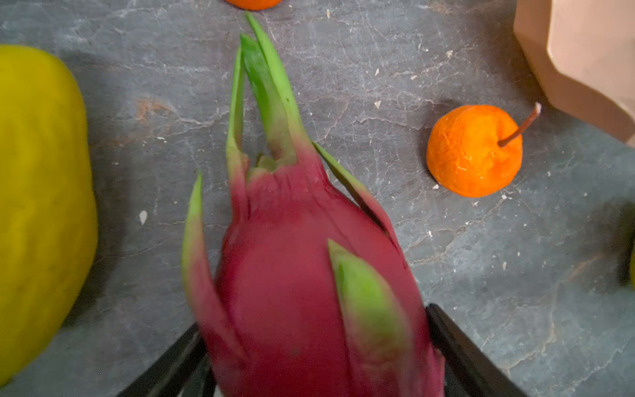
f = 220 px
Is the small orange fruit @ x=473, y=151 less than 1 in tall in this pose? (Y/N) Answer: N
